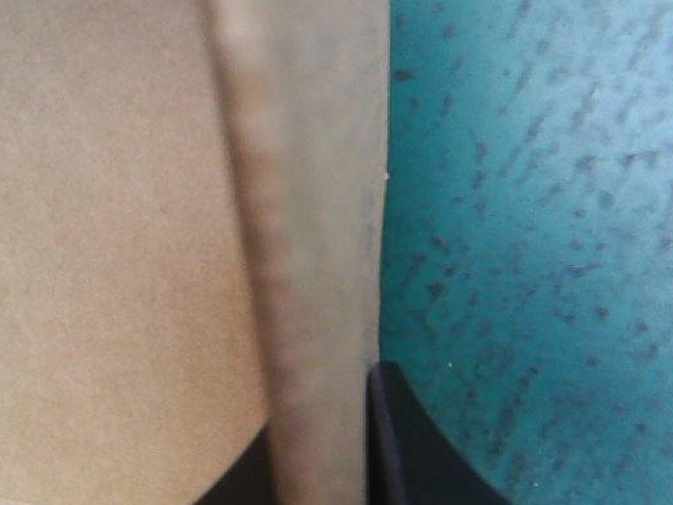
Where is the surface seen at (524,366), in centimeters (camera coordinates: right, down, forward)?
(4.7, 2.9, 16.3)

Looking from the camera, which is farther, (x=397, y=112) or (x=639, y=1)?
(x=397, y=112)

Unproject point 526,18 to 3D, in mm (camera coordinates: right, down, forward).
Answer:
(47, -58, 161)

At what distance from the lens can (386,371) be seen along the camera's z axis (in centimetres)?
11.4

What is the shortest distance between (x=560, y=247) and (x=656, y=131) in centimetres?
3.4

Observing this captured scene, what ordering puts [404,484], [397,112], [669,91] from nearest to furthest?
[404,484], [669,91], [397,112]

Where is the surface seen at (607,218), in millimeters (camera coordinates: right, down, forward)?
(65, -8, 156)

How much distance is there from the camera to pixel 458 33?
0.167 m

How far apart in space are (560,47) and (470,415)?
0.313ft

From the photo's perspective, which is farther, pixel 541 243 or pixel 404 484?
pixel 541 243

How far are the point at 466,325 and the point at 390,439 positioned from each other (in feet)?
0.270

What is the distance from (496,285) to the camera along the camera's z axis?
16.5 cm

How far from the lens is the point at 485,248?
16.6 cm

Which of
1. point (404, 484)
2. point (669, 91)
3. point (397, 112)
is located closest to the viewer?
point (404, 484)

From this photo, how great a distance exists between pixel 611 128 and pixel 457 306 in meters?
0.057

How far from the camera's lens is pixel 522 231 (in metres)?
0.163

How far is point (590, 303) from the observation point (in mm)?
158

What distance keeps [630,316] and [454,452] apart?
8.6 centimetres

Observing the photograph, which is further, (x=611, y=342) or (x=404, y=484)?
(x=611, y=342)

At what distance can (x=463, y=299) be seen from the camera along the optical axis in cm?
16.8

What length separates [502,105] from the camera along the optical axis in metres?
0.163

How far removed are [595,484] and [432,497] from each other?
0.101 m

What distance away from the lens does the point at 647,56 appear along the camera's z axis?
0.151 metres
